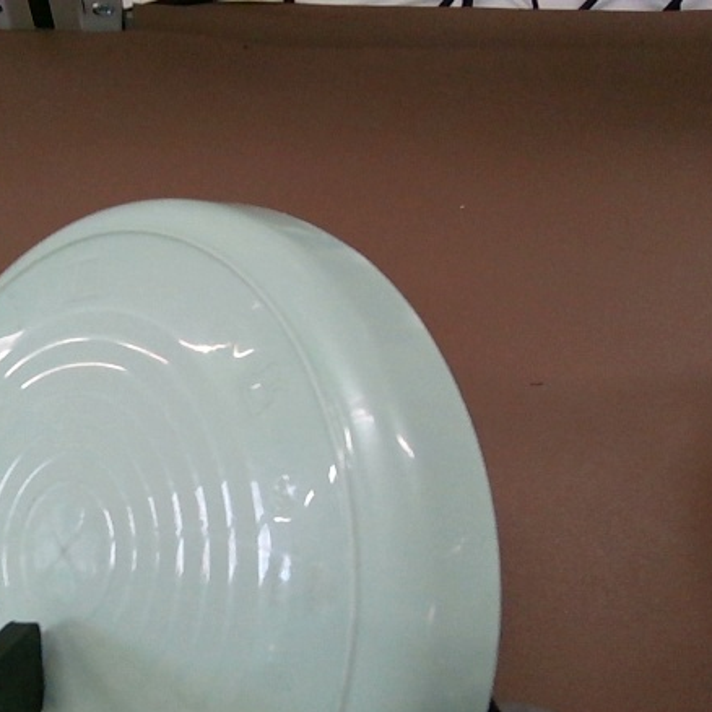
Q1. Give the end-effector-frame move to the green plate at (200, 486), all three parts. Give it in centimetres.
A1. left 0.3; up 4.8; back 3.6

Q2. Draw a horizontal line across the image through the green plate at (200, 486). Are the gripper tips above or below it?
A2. below

